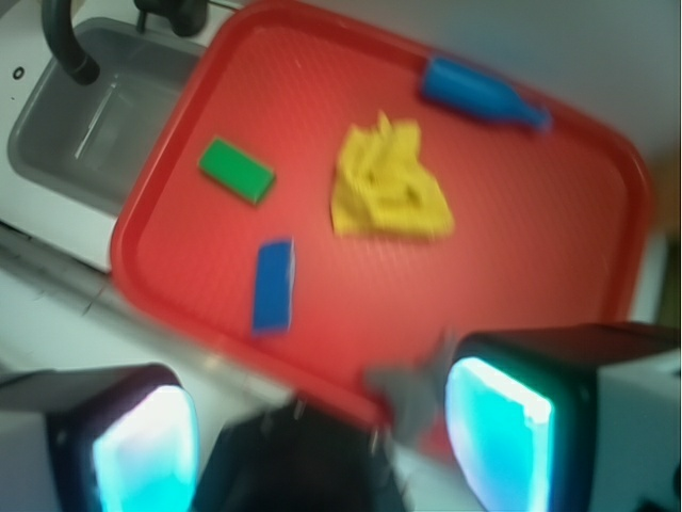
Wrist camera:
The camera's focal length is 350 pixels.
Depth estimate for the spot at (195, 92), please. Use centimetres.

Roughly 28.6 centimetres

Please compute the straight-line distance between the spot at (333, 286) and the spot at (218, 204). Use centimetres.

Roughly 11.4 centimetres

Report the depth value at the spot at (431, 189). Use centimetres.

Roughly 26.0 centimetres

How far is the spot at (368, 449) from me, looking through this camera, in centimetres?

Roughly 23.1 centimetres

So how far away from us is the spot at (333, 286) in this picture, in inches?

Roughly 10.9 inches

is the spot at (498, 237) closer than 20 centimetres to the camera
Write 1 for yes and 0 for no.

0

